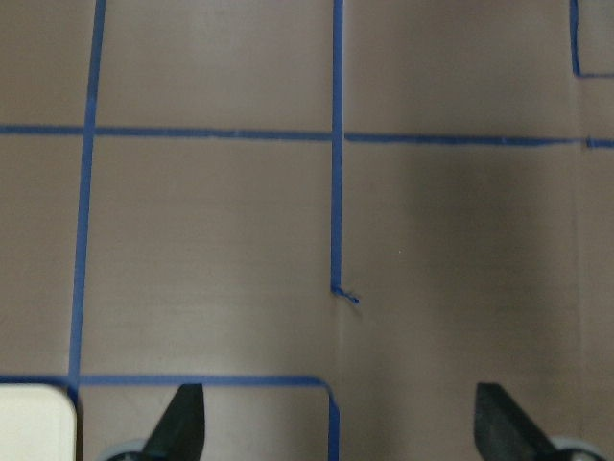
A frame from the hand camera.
- Depth estimate for the spot at (361, 252), please.
- 428 mm.
- In three-dimensional space, how far apart are the spot at (592, 435) and the spot at (78, 174)?
- 550 mm.
- What is the direct line distance between the spot at (566, 172) and the spot at (345, 287)?
- 250 mm.
- the depth at the spot at (566, 172)?
- 445 mm.
- What's the z-distance of the spot at (78, 174) from the camera?
- 425 mm.
- For this image, determine the depth of the spot at (366, 34).
- 452 mm.
